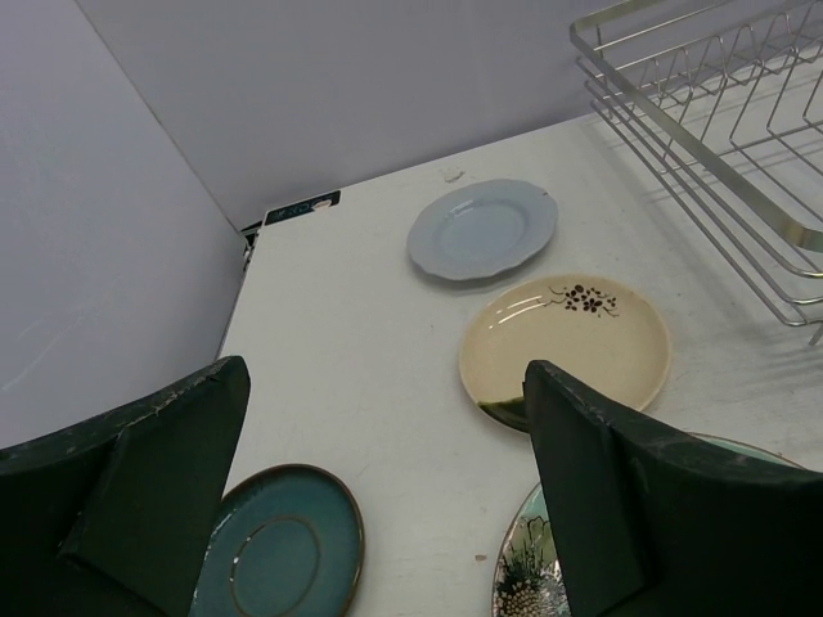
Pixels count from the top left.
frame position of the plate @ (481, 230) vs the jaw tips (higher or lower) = higher
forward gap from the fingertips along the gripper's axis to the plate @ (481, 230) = 30.7 cm
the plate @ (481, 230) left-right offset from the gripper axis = right: 8.3 cm
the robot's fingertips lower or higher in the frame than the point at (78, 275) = lower
